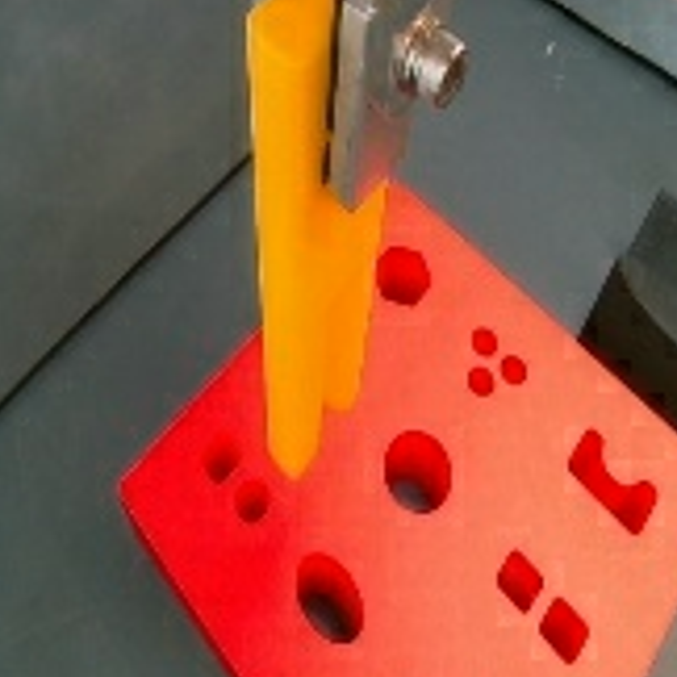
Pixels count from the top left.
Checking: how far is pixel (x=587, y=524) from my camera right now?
The camera is 349 millimetres from pixel (x=587, y=524).
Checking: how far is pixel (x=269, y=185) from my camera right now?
The camera is 145 millimetres from pixel (x=269, y=185).
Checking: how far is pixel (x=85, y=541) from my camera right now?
The camera is 379 millimetres from pixel (x=85, y=541).
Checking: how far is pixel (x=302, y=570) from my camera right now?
The camera is 343 millimetres from pixel (x=302, y=570).
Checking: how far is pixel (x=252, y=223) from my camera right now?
The camera is 480 millimetres from pixel (x=252, y=223).
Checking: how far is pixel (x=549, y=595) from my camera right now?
The camera is 333 millimetres from pixel (x=549, y=595).
